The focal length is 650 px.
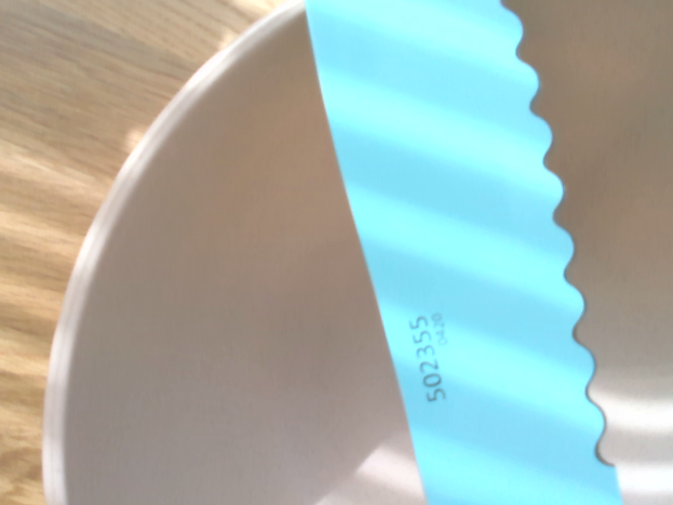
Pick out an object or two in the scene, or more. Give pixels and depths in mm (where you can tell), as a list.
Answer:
- bowl [205, 319]: 164 mm
- knife [454, 264]

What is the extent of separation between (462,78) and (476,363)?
0.049m

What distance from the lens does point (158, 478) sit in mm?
147

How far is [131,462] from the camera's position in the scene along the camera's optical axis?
13.8cm

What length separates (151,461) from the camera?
145mm

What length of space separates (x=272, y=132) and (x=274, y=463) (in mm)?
95

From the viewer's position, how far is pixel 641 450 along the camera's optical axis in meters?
0.196

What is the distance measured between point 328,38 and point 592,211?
0.114m

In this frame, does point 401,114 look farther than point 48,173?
No

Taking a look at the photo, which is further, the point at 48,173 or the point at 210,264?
the point at 48,173

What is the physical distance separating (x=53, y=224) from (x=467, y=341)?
0.149 meters

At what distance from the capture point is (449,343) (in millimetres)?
112

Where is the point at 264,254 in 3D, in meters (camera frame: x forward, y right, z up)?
(0.175, -0.019, -0.001)

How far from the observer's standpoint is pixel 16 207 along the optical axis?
0.682 feet

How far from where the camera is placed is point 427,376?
112 millimetres

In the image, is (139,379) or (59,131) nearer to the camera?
(139,379)

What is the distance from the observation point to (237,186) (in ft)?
0.493

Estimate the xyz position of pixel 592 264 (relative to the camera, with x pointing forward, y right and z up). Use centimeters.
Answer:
(20.0, 7.7, -0.4)
